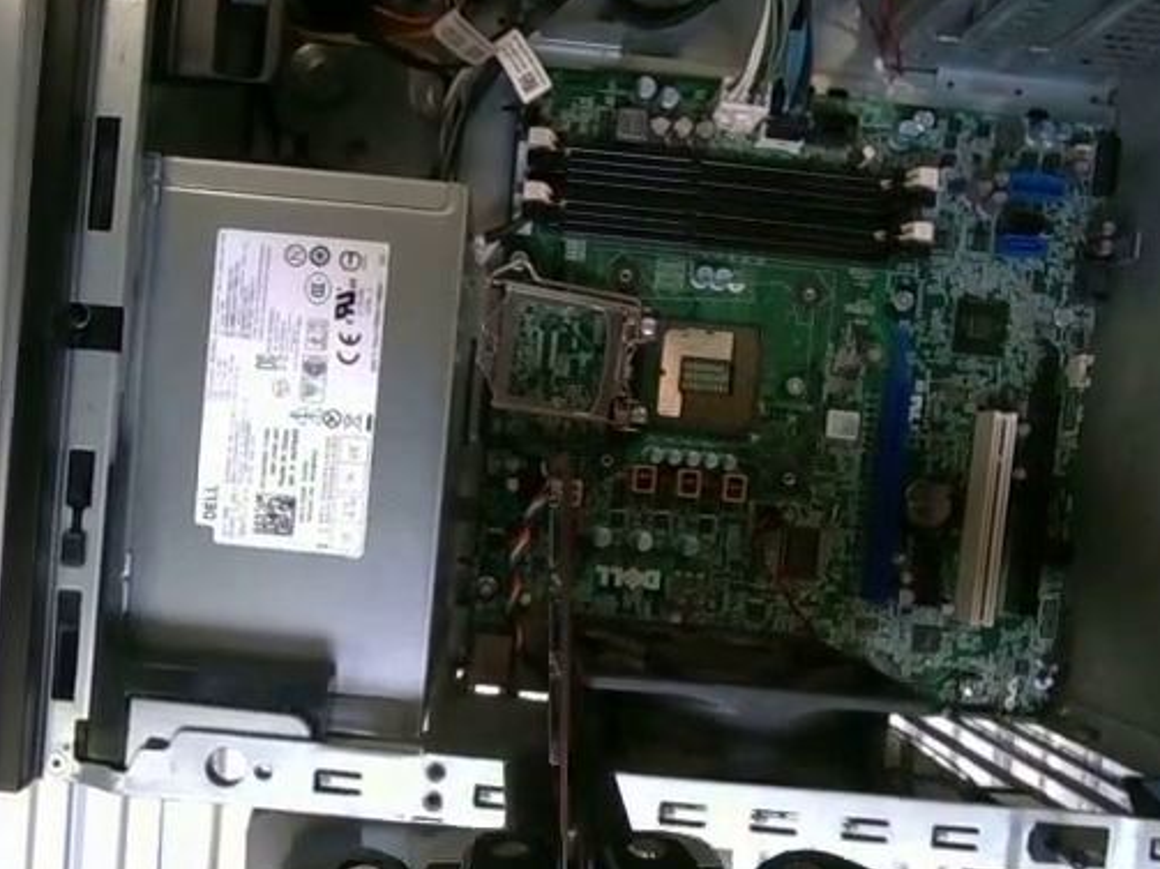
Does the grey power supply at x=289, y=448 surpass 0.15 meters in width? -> nope
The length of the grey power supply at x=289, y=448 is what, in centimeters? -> 12.0 centimeters
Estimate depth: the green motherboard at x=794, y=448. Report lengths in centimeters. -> 37.1 centimeters
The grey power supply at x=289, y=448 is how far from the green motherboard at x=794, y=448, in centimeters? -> 22.6 centimeters
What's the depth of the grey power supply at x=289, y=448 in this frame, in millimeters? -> 226 millimeters
